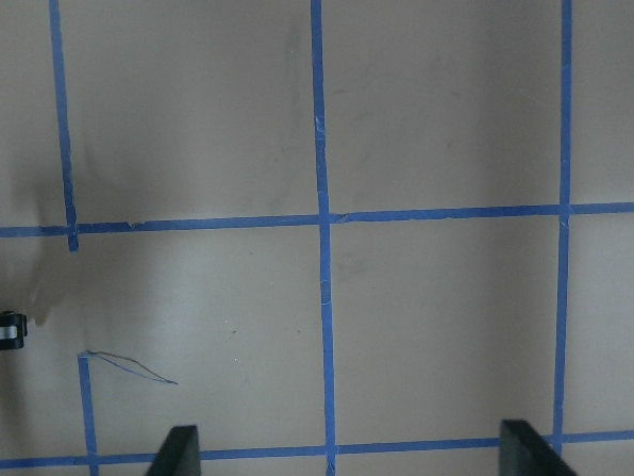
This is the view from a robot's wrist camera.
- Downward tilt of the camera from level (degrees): 84
